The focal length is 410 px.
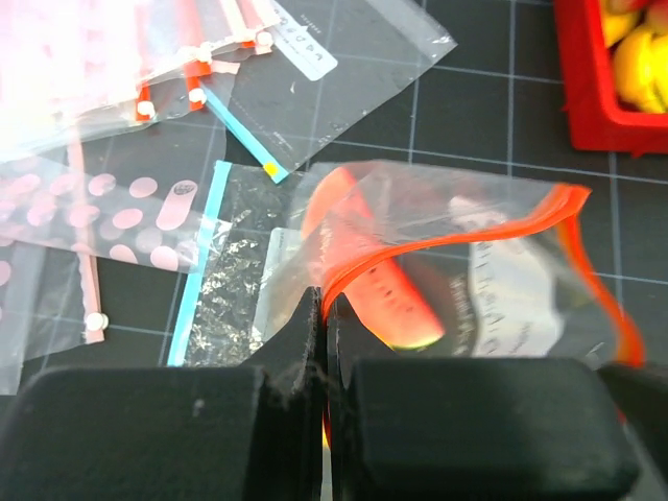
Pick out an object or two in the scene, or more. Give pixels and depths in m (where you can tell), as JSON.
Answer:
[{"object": "red-orange zipper", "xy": [478, 235]}, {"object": "red watermelon wedge", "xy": [381, 292]}, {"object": "blue strip", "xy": [198, 282], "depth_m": 0.384}]

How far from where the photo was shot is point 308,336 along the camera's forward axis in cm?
10.2

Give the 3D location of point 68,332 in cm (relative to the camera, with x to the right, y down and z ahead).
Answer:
(-24.3, 7.3, 37.0)

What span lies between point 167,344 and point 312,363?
0.324 metres

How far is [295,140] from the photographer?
0.423 m

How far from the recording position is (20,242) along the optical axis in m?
0.389

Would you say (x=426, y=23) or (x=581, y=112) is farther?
(x=426, y=23)

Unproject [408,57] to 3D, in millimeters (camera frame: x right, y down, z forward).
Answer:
(82, -216, 452)

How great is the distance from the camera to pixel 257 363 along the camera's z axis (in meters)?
0.086

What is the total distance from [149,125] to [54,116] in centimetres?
9.1

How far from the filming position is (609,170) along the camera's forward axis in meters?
0.422

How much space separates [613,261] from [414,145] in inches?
8.90

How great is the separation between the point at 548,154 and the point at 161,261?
396 mm

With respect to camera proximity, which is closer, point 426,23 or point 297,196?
point 297,196

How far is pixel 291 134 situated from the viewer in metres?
0.426

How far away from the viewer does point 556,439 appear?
0.030m

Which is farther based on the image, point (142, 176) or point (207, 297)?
point (142, 176)

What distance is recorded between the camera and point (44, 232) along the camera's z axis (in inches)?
14.54
